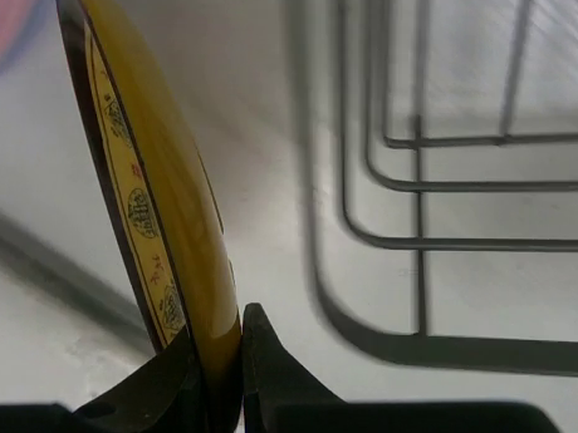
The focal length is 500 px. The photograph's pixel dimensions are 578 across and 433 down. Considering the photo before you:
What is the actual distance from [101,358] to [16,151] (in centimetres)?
13.4

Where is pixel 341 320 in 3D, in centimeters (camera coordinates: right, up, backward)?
(2.7, -5.5, -26.1)

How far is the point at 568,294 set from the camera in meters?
0.239

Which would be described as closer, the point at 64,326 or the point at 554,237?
the point at 554,237

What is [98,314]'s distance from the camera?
276mm

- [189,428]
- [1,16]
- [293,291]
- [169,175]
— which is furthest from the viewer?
[293,291]

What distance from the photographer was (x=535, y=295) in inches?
9.49

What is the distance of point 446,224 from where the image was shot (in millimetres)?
226

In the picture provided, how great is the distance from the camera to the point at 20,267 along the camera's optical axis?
265mm

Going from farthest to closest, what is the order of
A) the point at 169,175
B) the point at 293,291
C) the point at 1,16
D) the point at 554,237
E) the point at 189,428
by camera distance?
the point at 293,291, the point at 554,237, the point at 1,16, the point at 169,175, the point at 189,428

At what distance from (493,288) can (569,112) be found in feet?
0.281

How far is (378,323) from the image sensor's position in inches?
10.20

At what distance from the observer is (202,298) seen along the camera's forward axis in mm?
102

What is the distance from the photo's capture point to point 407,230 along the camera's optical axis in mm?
229

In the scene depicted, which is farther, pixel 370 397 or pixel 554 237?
pixel 370 397

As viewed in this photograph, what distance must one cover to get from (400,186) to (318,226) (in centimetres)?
4.1

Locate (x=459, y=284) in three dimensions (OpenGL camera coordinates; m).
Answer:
(0.081, -0.033, -0.242)

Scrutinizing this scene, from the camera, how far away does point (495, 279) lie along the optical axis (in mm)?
239

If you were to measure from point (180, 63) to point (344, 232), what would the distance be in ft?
0.340

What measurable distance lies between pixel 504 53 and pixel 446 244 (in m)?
0.083

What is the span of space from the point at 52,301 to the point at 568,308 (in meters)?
0.271

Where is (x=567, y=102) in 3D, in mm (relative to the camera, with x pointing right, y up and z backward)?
(104, 43, -196)
